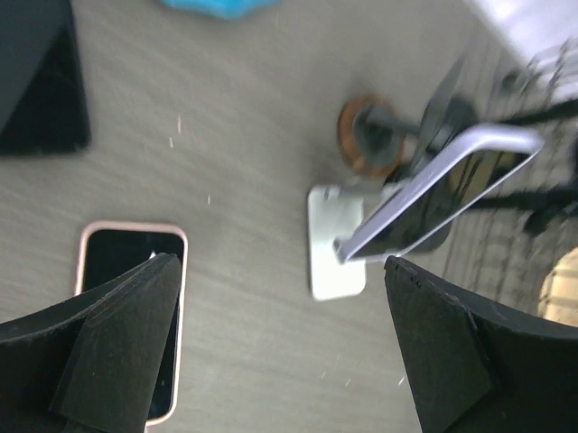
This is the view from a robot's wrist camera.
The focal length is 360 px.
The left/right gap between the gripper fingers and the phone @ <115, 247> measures 4.9 in left.
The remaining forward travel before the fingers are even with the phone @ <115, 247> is 2.8 in.
